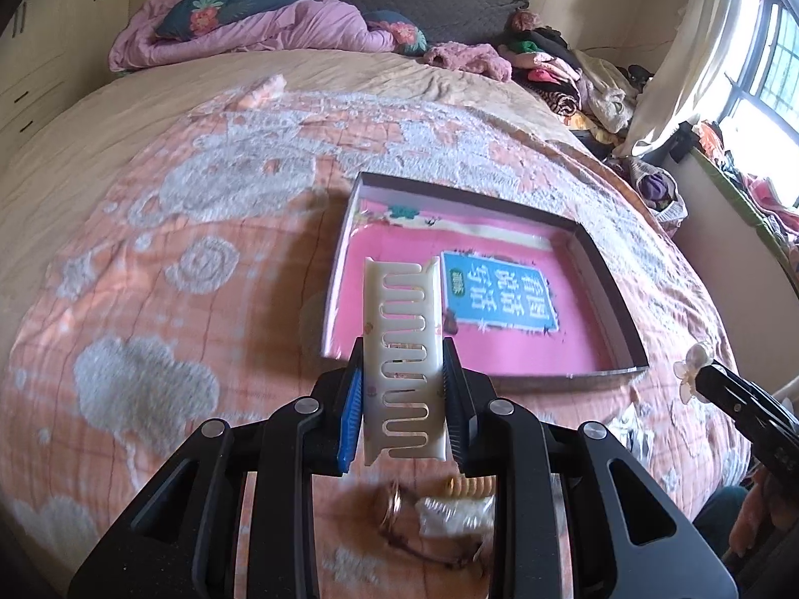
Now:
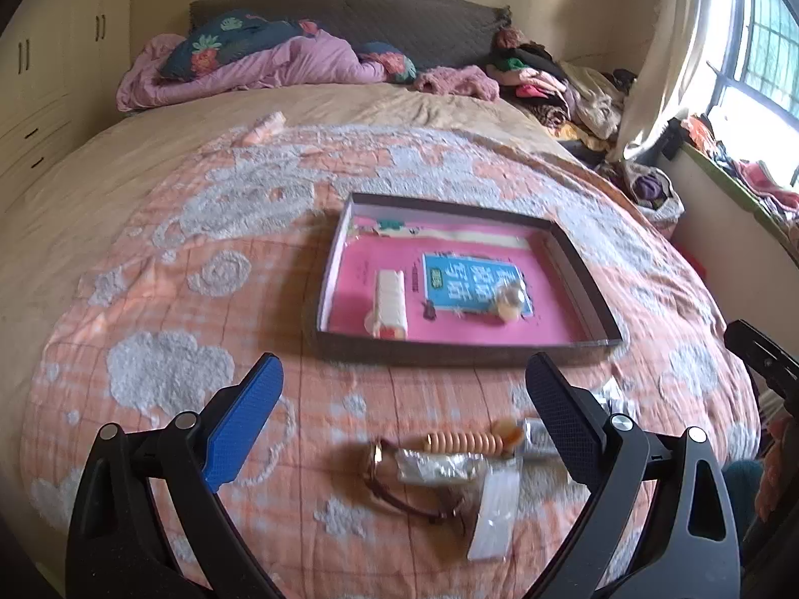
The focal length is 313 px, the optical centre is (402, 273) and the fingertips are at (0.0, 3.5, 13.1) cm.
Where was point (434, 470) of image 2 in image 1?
[462, 525]
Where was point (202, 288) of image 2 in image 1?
[180, 282]
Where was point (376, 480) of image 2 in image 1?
[393, 533]
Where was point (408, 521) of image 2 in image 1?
[423, 568]
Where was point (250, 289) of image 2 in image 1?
[237, 286]
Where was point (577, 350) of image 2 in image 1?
[606, 377]
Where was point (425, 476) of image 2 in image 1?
[450, 531]
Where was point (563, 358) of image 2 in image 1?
[589, 383]
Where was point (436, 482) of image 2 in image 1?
[461, 535]
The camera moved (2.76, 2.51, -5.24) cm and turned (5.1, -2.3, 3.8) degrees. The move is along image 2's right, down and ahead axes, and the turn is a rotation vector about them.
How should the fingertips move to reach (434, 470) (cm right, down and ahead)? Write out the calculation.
Same point in image 1: (462, 525)
Lens distortion: too large to triangulate
Estimated depth ≈ 17.3 cm
Right of the camera ≈ 2.1 cm
Down from the camera ≈ 12.9 cm
Offset = (right, down, depth) - fingertips = (2.1, 12.9, 17.3) - (0.0, 3.5, 13.1) = (2.1, 9.4, 4.2) cm
If I closed now, would that point be between the fingertips? no
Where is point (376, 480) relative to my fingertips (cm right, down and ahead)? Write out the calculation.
Same point in image 1: (393, 533)
Lens distortion: too large to triangulate
Estimated depth ≈ 17.5 cm
Right of the camera ≈ -1.7 cm
Down from the camera ≈ 13.9 cm
Offset = (right, down, depth) - fingertips = (-1.7, 13.9, 17.5) - (0.0, 3.5, 13.1) = (-1.7, 10.4, 4.4) cm
If I closed now, would that point be between the fingertips? no
